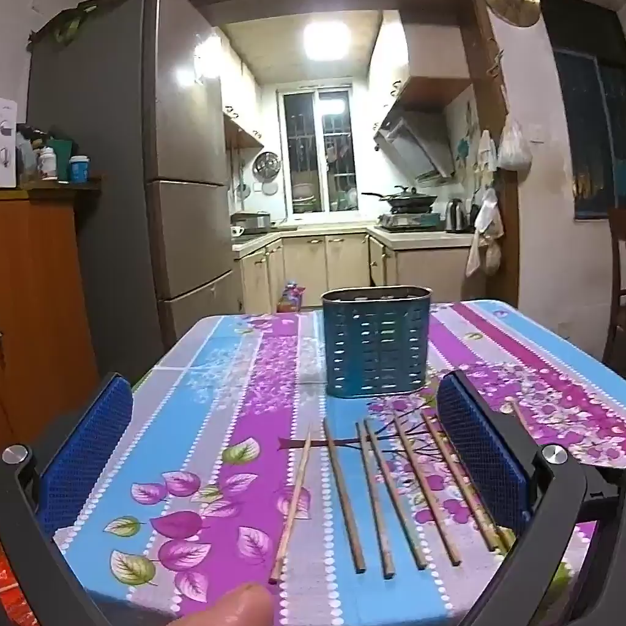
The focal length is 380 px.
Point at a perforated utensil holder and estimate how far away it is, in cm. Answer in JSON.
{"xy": [374, 326], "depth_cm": 47.8}
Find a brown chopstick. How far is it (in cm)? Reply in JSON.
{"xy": [333, 453], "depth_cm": 37.4}
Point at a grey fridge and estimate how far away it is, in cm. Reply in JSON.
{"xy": [119, 80], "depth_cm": 100.0}
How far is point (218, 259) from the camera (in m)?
1.399
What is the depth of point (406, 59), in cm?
173.3
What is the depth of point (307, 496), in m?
0.312
